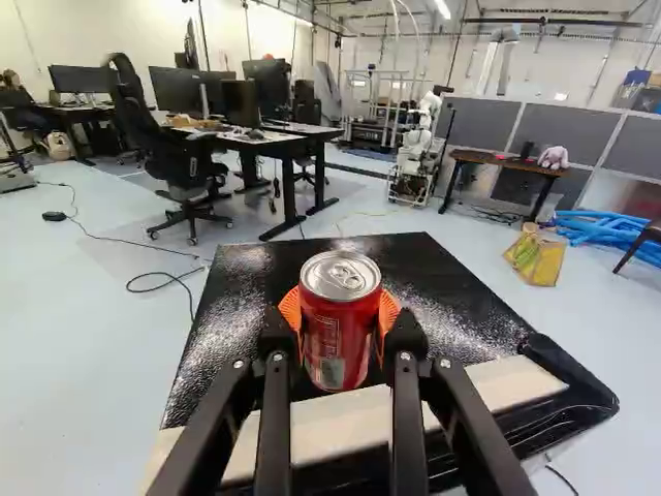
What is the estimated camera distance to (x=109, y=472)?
76.0 centimetres

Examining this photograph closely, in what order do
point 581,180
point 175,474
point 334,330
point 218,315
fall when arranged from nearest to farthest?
point 175,474
point 334,330
point 218,315
point 581,180

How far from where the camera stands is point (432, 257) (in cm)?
49.9

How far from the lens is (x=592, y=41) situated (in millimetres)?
4698

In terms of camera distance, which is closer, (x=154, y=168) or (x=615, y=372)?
(x=615, y=372)

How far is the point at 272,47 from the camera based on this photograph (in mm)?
5828

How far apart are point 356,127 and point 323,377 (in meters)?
5.906

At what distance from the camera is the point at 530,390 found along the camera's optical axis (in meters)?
0.273

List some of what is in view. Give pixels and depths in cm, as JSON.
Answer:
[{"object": "red soda can", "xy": [339, 335], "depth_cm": 16.5}]

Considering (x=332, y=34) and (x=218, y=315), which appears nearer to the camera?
(x=218, y=315)

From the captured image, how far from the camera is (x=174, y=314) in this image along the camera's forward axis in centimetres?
133.9

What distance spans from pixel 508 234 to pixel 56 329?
3494 millimetres

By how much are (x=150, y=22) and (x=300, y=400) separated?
657.2 cm

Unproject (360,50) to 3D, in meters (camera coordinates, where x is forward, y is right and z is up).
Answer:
(6.161, 0.541, 5.256)

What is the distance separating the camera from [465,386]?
0.111 metres

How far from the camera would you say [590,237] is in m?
2.393

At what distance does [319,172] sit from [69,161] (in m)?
4.301

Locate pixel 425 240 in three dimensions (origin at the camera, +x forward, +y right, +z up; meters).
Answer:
(0.562, 0.194, 0.041)
